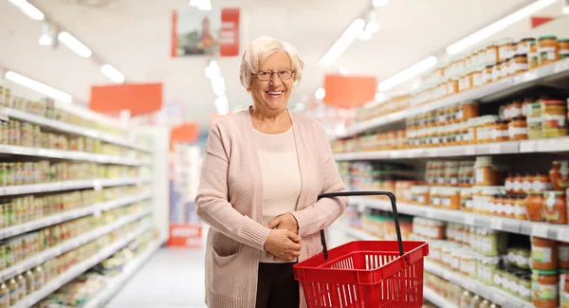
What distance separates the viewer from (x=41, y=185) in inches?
162

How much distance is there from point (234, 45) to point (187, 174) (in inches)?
370

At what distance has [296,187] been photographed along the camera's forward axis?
1814 mm

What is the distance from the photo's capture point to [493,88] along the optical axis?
9.74 ft

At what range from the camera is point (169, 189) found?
403 inches

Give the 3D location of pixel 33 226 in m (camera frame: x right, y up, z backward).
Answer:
(-1.88, -0.54, -3.85)

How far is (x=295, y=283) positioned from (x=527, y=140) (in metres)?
1.57

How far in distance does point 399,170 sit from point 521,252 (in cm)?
245

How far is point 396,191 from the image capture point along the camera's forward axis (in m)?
4.80

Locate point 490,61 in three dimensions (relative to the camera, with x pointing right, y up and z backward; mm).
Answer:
(1292, 582, -3215)

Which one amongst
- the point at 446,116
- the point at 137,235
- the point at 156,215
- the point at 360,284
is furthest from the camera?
the point at 156,215

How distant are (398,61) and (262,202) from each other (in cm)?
1095

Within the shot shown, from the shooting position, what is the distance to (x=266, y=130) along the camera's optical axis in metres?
1.89

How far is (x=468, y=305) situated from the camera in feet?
11.3

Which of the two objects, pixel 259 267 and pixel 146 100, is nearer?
pixel 259 267

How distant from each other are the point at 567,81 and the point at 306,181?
1.81 meters

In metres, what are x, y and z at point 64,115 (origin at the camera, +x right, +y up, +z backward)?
(-2.07, 0.37, -4.83)

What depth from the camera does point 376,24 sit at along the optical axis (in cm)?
761

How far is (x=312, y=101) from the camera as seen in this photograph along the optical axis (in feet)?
47.7

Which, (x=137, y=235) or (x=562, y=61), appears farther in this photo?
(x=137, y=235)

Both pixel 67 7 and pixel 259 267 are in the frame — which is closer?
pixel 259 267

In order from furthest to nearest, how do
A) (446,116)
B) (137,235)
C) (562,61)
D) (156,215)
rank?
(156,215) > (137,235) > (446,116) > (562,61)

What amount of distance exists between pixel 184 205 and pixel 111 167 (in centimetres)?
671
